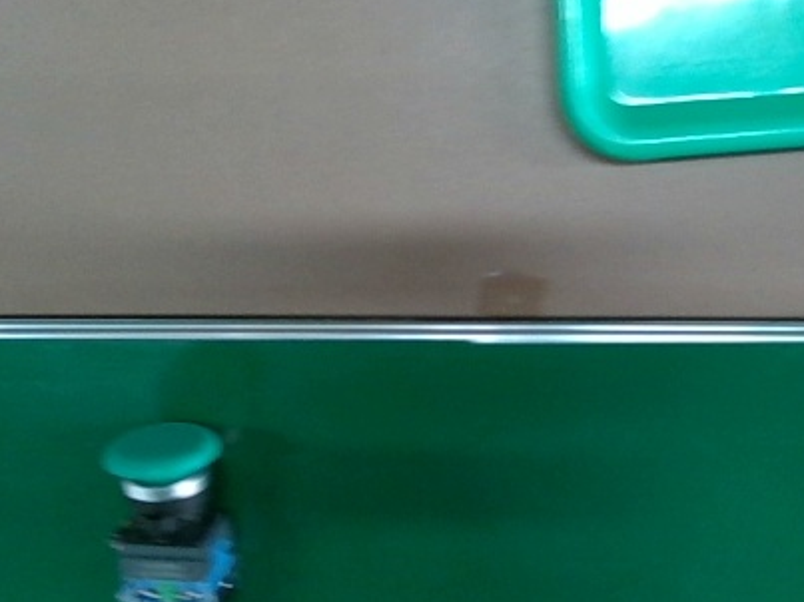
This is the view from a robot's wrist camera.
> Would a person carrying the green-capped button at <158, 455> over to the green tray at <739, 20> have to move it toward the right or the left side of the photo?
right
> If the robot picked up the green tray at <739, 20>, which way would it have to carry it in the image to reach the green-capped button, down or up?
down
